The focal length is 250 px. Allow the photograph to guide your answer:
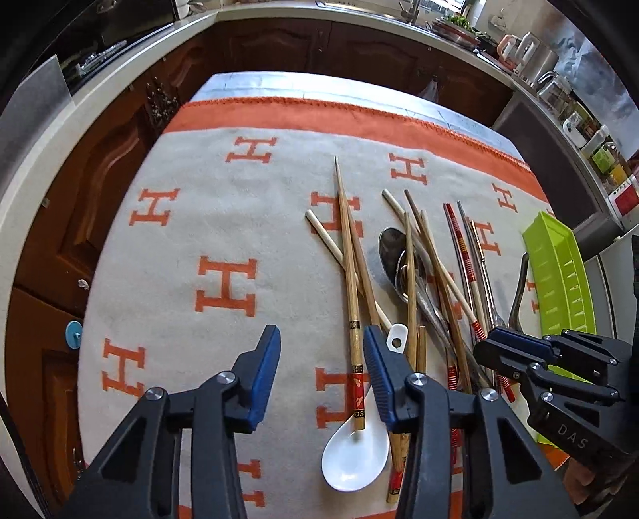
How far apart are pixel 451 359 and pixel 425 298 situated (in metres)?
0.057

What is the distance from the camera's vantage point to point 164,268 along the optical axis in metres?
0.170

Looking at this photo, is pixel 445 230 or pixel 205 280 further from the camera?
pixel 445 230

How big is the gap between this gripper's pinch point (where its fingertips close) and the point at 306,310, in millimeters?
46

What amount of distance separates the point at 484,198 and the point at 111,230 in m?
0.434

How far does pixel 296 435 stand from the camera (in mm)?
140

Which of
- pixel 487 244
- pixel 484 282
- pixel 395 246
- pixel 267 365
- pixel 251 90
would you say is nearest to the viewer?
pixel 267 365

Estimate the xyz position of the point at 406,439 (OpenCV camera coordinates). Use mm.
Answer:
(63, 120, 137)

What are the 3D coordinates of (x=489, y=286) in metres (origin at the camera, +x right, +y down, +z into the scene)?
(0.172, 0.015, 0.205)

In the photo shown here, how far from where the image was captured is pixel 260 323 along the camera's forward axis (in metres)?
0.167

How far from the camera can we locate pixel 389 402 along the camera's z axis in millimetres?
72

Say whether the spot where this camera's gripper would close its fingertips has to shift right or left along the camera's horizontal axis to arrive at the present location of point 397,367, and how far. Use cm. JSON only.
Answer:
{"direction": "right", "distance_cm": 3.0}

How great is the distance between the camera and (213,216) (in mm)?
194

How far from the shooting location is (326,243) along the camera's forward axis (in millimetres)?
197

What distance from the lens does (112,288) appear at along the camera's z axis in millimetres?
156

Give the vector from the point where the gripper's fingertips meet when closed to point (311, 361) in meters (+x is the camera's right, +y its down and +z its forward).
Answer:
(-0.004, 0.027, 0.031)

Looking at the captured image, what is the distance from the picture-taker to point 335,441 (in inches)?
5.33

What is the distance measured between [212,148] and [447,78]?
89.2 cm

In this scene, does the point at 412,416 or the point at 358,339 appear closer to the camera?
the point at 412,416

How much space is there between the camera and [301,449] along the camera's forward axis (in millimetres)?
136

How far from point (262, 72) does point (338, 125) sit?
8.93 inches

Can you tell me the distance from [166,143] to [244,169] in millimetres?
123

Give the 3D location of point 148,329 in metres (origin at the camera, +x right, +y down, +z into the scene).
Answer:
(-0.129, 0.044, 0.151)

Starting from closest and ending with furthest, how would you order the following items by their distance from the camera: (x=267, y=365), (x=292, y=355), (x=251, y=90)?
(x=267, y=365)
(x=292, y=355)
(x=251, y=90)

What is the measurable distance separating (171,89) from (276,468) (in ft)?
2.137

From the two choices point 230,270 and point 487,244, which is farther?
point 487,244

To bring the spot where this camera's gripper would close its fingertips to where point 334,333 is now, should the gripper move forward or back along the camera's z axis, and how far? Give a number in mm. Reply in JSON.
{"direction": "forward", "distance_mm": 41}
